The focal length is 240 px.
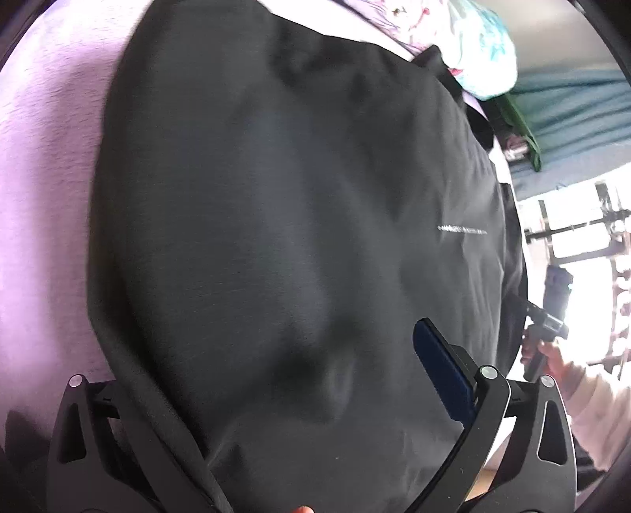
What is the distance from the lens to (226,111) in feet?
0.270

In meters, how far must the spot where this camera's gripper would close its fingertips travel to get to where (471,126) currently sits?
0.298

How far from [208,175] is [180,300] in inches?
1.72

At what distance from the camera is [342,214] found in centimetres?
10.8

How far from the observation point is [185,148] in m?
0.073

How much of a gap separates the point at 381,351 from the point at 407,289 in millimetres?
42

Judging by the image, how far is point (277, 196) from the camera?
8.8 centimetres

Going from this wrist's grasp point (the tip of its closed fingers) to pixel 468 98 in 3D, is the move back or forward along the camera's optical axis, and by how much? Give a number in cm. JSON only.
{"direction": "forward", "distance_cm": 36.7}

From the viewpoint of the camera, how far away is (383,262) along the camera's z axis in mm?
127

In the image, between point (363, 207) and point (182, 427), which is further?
point (363, 207)

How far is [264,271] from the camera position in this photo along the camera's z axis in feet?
0.274

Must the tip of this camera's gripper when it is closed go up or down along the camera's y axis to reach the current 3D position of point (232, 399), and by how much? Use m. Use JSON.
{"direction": "down", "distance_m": 0.019}

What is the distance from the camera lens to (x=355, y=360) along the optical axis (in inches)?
4.43

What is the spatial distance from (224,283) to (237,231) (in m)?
0.018

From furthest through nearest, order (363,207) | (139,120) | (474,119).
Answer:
(474,119) > (363,207) > (139,120)

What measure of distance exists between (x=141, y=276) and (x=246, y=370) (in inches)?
1.93

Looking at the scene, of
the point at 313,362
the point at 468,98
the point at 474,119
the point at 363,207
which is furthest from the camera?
the point at 468,98

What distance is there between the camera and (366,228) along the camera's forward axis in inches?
4.71

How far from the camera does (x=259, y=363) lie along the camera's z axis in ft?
0.271

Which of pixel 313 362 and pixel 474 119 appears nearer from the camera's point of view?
pixel 313 362

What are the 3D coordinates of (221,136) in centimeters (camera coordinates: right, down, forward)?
(-3.4, -4.6, 8.1)

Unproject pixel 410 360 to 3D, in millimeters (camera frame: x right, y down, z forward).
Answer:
(61, 64, 132)

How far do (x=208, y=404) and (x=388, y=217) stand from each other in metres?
0.127

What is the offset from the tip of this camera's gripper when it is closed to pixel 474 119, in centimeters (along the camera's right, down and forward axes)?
(20.9, -21.0, 9.1)

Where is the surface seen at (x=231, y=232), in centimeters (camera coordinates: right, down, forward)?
(-2.7, -0.8, 7.9)

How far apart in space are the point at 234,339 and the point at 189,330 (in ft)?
0.052

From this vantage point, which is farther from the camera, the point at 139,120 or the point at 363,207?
the point at 363,207
